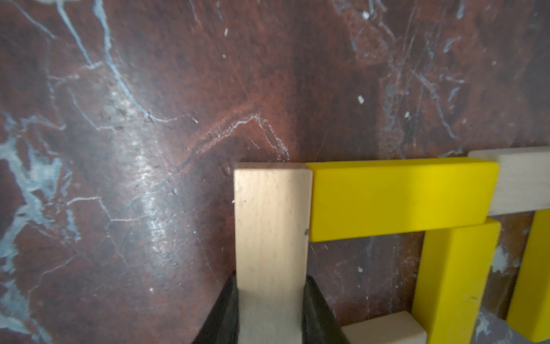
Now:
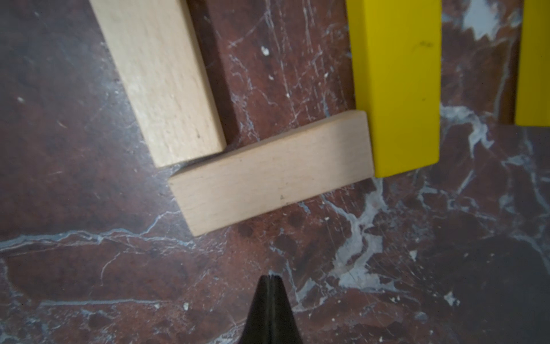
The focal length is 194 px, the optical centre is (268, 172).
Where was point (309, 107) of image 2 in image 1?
[379, 306]
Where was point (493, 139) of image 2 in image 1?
[491, 330]
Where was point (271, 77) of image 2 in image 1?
[359, 286]
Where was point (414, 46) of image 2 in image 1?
[467, 298]
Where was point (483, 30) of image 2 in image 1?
[498, 267]
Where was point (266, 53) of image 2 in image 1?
[360, 271]
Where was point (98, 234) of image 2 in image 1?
out of view
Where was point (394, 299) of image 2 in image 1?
out of view
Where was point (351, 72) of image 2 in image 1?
[413, 286]
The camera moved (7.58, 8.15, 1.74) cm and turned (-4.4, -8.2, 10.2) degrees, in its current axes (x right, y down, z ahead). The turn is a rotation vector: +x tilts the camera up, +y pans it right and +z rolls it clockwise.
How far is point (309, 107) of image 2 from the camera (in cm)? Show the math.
Match in image 1: (379, 306)
Lens distortion: small, but non-square pixels can throw off triangulation
Estimated depth ≈ 9.3 cm
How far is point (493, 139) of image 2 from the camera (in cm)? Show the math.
Match in image 1: (491, 330)
Lens distortion: small, but non-square pixels can throw off triangulation
Estimated depth ≈ 10.4 cm
